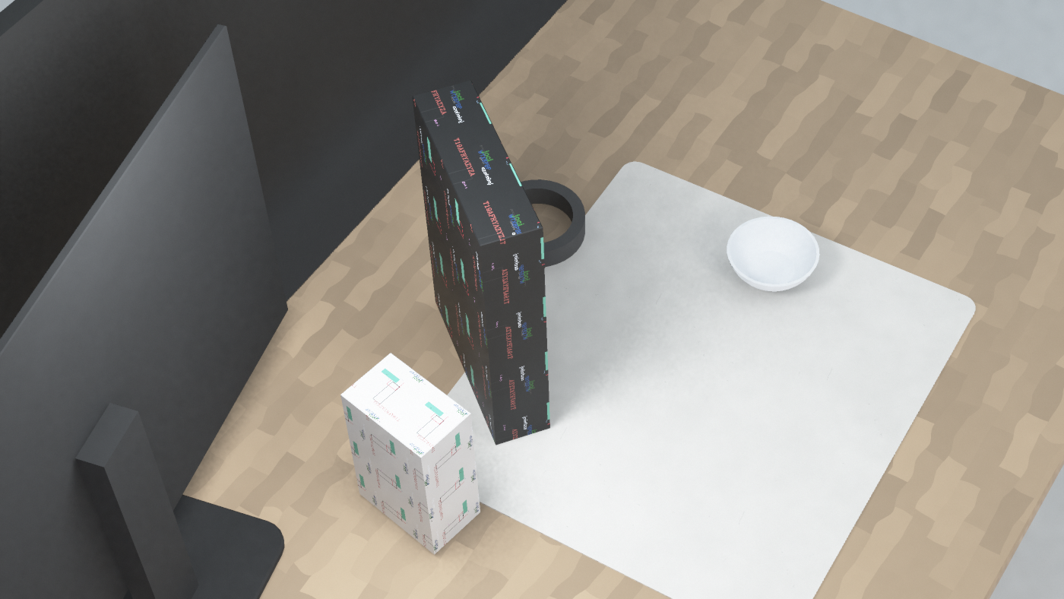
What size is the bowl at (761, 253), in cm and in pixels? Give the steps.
Actual span ≈ 9.2 cm
Endpoints: (727, 253), (818, 253)
Span in pixels = 818 − 727 = 91 px
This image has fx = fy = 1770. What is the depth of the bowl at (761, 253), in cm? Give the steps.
Distance from the camera = focal length × actual span / span in pixels = 1770 × 9.2 / 91 = 178.9 cm
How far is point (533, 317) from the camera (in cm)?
155.7
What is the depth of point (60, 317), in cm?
128.0
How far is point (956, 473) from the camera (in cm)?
165.4
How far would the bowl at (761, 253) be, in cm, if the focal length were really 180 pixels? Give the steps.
Distance from the camera = focal length × actual span / span in pixels = 180 × 9.2 / 91 = 18.2 cm
